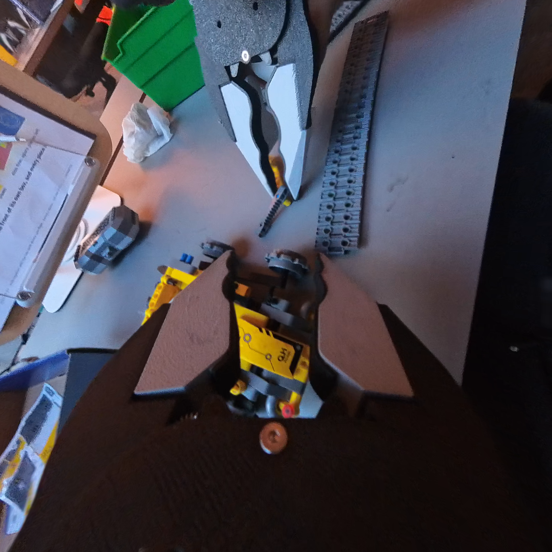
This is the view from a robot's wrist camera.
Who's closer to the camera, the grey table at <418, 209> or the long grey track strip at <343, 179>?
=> Closer: the grey table
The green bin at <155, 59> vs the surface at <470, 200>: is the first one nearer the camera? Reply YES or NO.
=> NO
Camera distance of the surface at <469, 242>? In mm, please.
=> The camera is 163 millimeters from the surface at <469, 242>.
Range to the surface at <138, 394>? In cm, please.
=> Estimated at 6.2 centimeters.
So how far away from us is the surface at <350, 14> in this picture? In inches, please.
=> 11.1 inches, roughly.
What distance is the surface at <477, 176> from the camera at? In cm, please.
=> It's 17.2 centimeters away.
